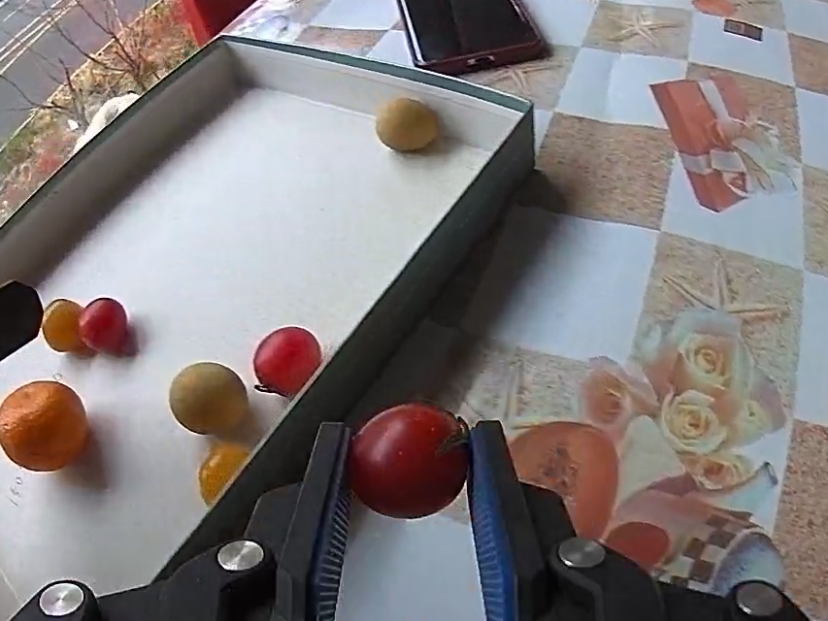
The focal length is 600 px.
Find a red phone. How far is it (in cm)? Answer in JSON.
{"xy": [461, 16], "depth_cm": 33.8}
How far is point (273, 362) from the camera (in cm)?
19.8
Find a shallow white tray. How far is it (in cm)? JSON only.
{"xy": [240, 205], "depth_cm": 27.8}
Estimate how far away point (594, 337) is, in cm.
20.4
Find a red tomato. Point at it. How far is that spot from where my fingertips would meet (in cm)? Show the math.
Where the fingertips would meet: pixel (412, 456), depth ≈ 12.9 cm
Red tomato: pixel (408, 463), depth ≈ 10.7 cm
Forward = object depth − fingertip depth = 10.7 − 12.9 = -2.2 cm
Right of the fingertips ≈ -0.1 cm
Down from the fingertips ≈ -0.5 cm
Total distance = √(forward² + right² + down²) = √((-2.2)² + (-0.1)² + (-0.5)²) = 2.3 cm
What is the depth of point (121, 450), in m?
0.208
